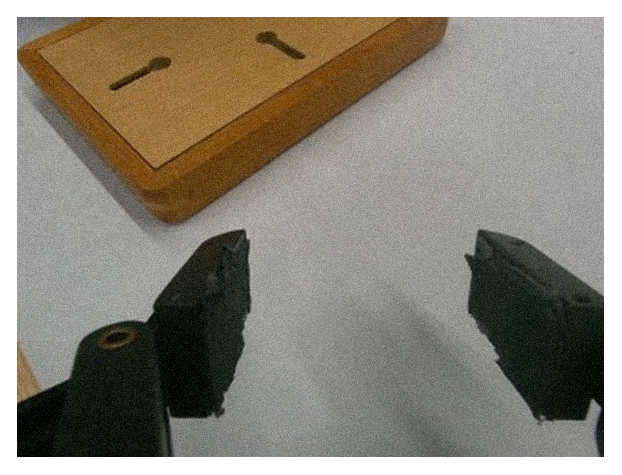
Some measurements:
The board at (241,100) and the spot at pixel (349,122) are 0.049 m apart.
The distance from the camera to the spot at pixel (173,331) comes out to 0.069 m.
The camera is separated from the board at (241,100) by 0.155 m.
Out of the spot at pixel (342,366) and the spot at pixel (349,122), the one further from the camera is the spot at pixel (349,122).
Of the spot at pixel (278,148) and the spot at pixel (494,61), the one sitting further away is the spot at pixel (494,61).
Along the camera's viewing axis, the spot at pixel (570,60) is 0.191 m out.
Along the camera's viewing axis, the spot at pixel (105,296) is 0.138 m out.
